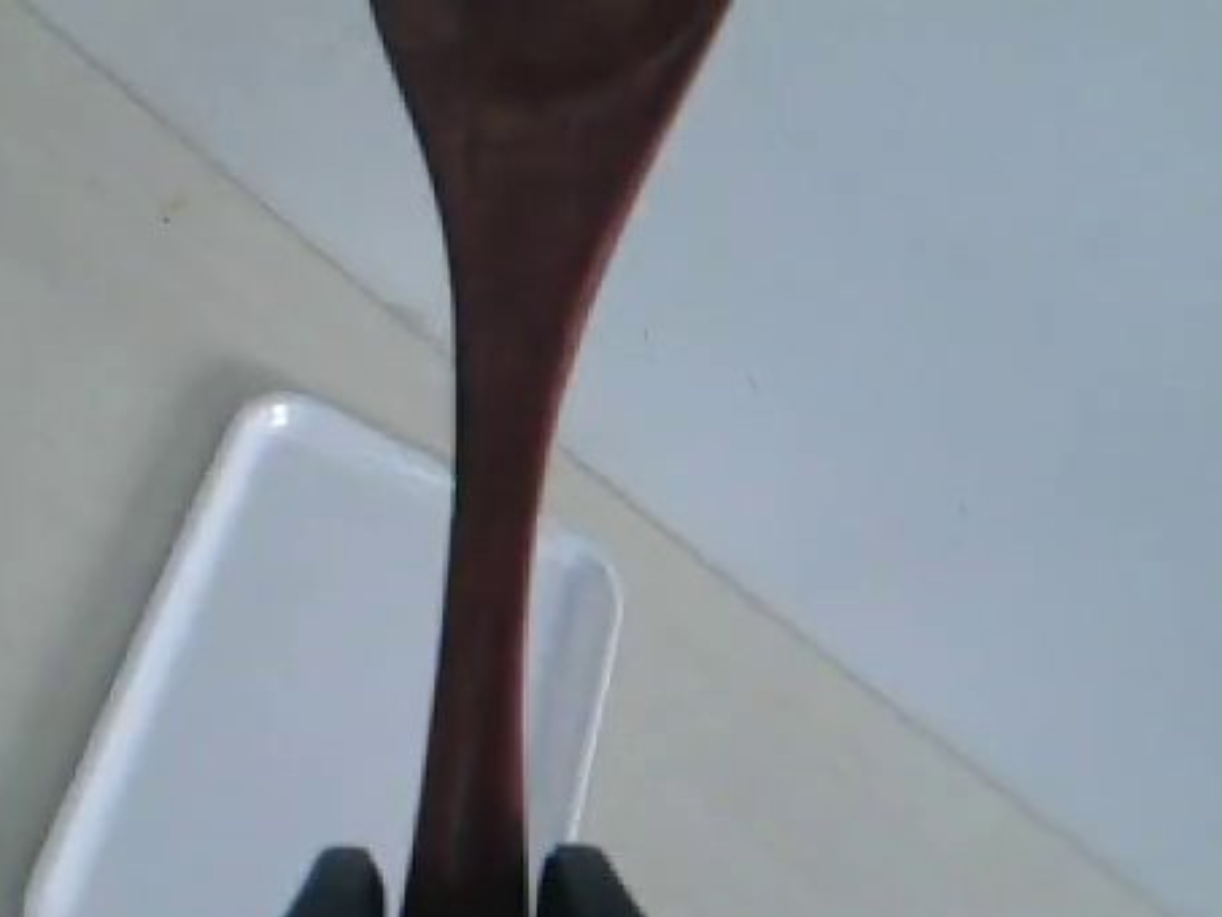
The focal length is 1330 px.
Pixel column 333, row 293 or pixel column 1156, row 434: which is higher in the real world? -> pixel column 1156, row 434
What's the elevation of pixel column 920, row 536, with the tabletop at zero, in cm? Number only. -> 9.8
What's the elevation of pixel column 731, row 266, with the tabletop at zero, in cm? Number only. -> 14.5
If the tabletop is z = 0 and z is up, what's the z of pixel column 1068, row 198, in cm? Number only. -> 25.6
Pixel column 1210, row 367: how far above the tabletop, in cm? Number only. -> 24.5
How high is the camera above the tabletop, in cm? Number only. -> 47.8
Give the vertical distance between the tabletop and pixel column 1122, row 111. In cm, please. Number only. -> 28.7
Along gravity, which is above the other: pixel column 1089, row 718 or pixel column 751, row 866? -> pixel column 1089, row 718
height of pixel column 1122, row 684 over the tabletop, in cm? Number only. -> 10.5
